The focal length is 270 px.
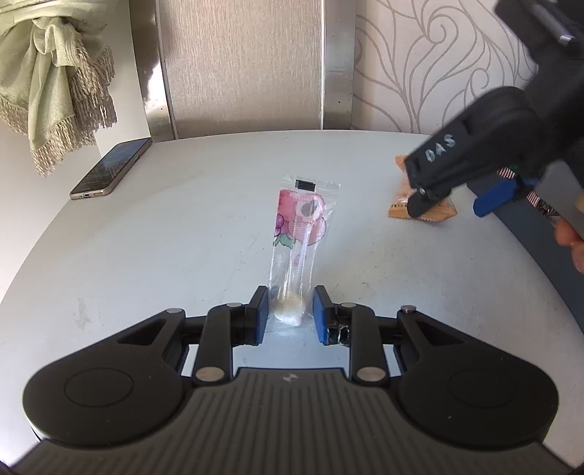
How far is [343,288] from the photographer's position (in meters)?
0.184

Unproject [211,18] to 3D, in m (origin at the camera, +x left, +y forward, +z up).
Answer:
(0.134, 0.341, 0.355)

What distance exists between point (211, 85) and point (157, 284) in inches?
15.04

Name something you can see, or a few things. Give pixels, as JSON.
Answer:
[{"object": "clear snack stick", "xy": [297, 241]}]

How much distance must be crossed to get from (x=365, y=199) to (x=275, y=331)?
0.164 meters

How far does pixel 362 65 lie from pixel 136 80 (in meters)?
0.434

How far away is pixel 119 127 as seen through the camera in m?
0.475

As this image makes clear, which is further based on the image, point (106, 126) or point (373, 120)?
point (373, 120)

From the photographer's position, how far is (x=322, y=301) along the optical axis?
0.405 ft

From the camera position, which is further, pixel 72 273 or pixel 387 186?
pixel 387 186

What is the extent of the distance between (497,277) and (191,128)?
523mm

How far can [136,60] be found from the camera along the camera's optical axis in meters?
0.365

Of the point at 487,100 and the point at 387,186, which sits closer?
the point at 487,100

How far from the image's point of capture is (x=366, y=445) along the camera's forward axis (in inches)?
1.46

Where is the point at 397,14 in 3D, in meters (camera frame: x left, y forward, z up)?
(-0.201, 0.367, 0.408)

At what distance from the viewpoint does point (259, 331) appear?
0.107 m

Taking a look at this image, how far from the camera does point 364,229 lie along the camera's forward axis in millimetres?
231

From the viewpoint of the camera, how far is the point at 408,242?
21.7 cm
